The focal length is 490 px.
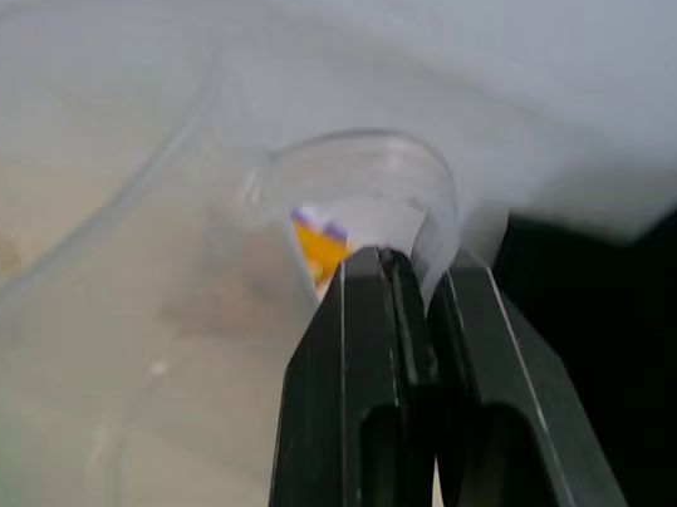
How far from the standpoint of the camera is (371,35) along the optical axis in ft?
1.934

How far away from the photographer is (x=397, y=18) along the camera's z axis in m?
0.590

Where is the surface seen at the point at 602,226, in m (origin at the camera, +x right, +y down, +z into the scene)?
(0.460, -0.047, 0.849)

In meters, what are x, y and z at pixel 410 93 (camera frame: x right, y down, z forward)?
(0.090, -0.200, 0.619)

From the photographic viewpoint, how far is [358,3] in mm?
575

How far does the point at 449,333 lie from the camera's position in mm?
64

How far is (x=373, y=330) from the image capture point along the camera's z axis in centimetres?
6.4

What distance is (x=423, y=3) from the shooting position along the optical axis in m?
0.590

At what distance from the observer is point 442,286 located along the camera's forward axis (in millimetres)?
70

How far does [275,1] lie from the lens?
1.801 feet

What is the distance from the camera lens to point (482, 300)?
0.221 ft

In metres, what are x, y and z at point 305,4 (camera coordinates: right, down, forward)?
(-0.037, -0.282, 0.560)
